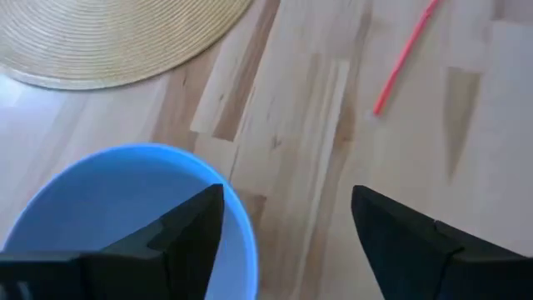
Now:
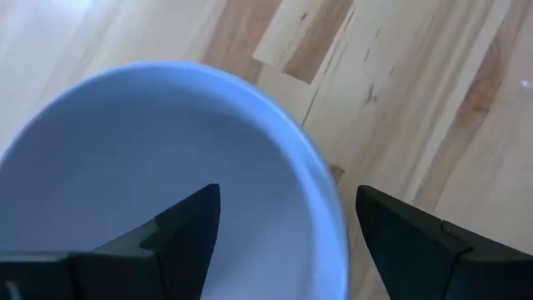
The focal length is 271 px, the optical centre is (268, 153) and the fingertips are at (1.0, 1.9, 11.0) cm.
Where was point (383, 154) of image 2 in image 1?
[291, 181]
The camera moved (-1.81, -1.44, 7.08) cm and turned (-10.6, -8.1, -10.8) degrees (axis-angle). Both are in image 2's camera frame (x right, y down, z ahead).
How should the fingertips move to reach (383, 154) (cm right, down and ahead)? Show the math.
In image 1: (291, 181)
Lens distortion: small
Without the rotation = (291, 181) rotated by (10.6, 8.1, 10.8) degrees = (329, 139)
Shift in x = 329 - 383 = -54 px
Pixels from centre = 329 - 268 = 61 px
Depth = (focal length × move right - pixels from centre × move ahead) / shift = (271 × (-1.81) - 61 × 7.08) / (-54) = (-490.51 - 431.88) / (-54) = -922.39 / (-54) = 17.1 cm
Right of the camera = (x - centre x) × depth / focal length = (383 - 268) × 17.1 / 271 = 7.3 cm
Down from the camera = (y - centre y) × depth / focal length = (154 - 153) × 17.1 / 271 = 0.1 cm
Offset = (right, down, depth) - fingertips = (7.3, 0.1, 17.1) - (1.0, 1.9, 11.0) = (6.3, -1.8, 6.1) cm
Would closing now pinch that exact spot? no
